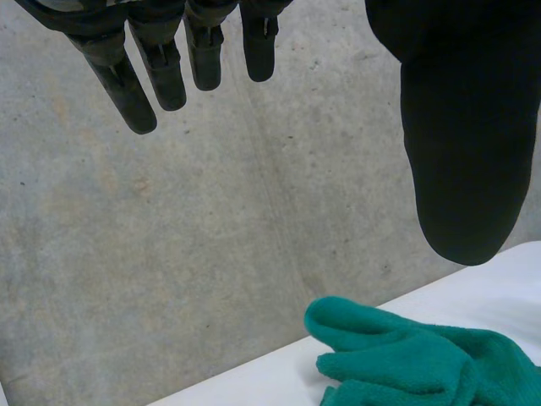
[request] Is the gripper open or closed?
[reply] Open
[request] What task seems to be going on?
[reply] Probably picking up a green cloth item
[request] Quick one: depth of the spot at pixel (x=52, y=316), in cm? Roughly is fine.
[reply] 61 cm.
[request] Estimate the depth separation of the spot at pixel (x=261, y=106) relative to the towel near (x=423, y=359). Report lengths in cm. Roughly is fine.
[reply] Depth difference is 35 cm.
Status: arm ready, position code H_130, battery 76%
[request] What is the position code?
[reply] The position code is H_130.
[request] How far into the scene is the spot at pixel (x=296, y=228), counting from the camera, in cm? Roughly is fine.
[reply] About 73 cm.
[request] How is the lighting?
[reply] Fairly bright and even
[request] Where along the depth axis is the spot at pixel (x=166, y=116), counting from the camera, in cm? Roughly is fine.
[reply] The camera is 66 cm from the spot at pixel (x=166, y=116).
